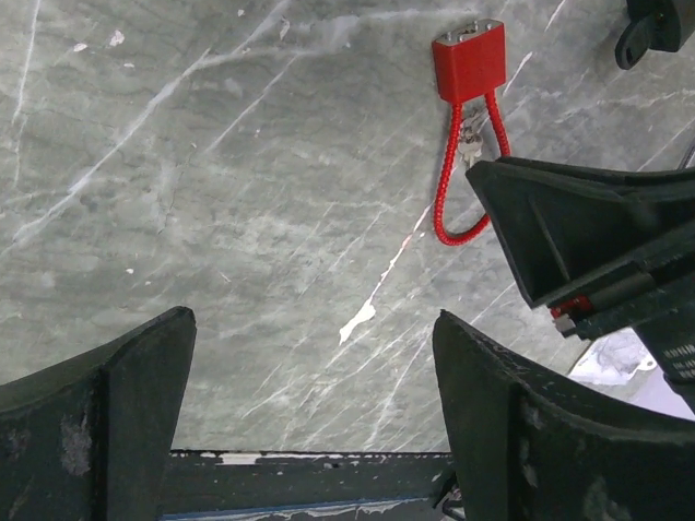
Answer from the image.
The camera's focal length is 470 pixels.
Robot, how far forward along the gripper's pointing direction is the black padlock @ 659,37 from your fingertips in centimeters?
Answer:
Approx. 21.1 cm
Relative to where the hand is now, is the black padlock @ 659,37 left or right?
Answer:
Right
